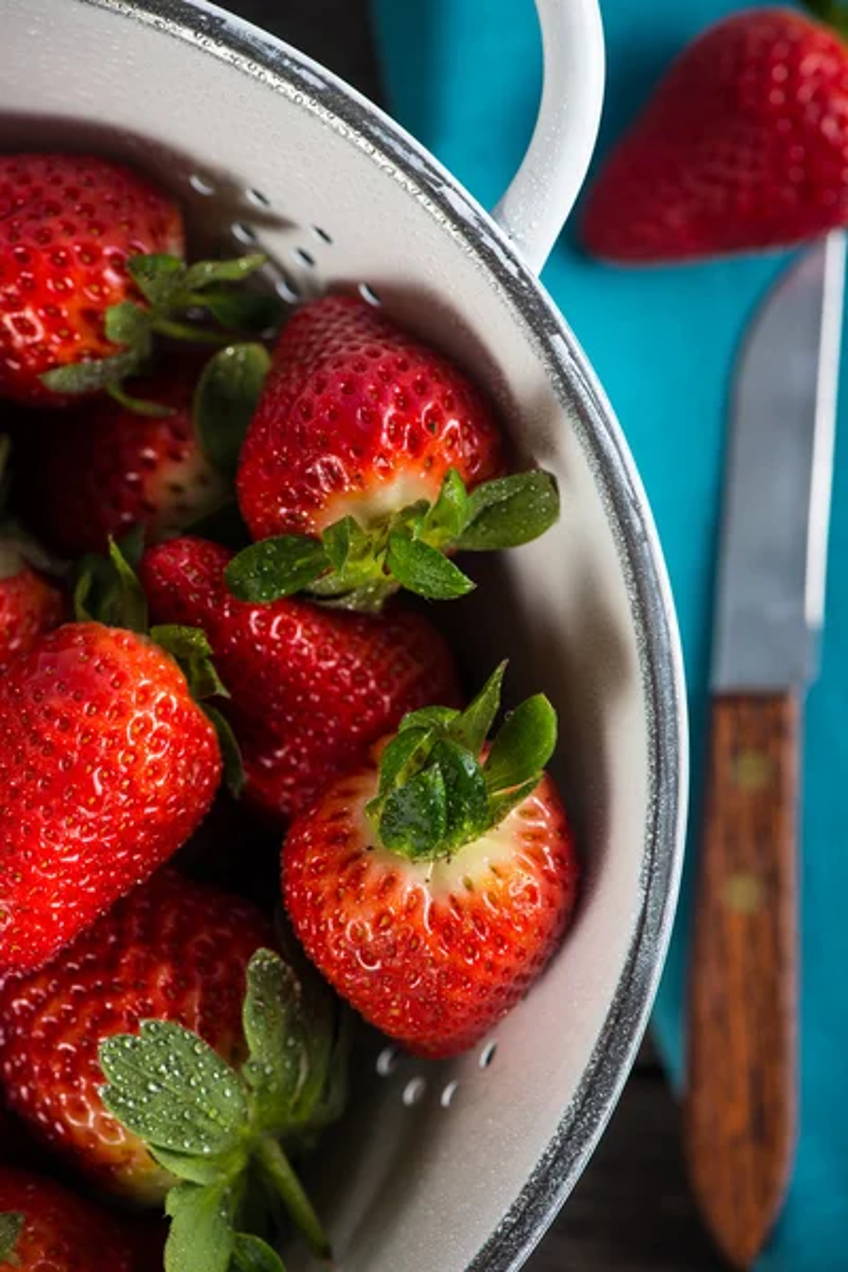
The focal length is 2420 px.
Is it the strawberry green leaf near (291,1046) or the wooden knife handle near (747,974) that's farther from the camera?
=> the wooden knife handle
distance from camera to the strawberry near (435,872)? [cm] No need to be exact. Spell it out.
=> twenty-nine centimetres
How much is the distance from the surface at (726,1088) to the strawberry near (435,872)? [cm] No need to be exact. Spell it out.
=> fourteen centimetres
Where along the depth axis is the surface at (726,1088), counting from the camera? [cm] No need to be exact. Spell it out.
=> forty-one centimetres
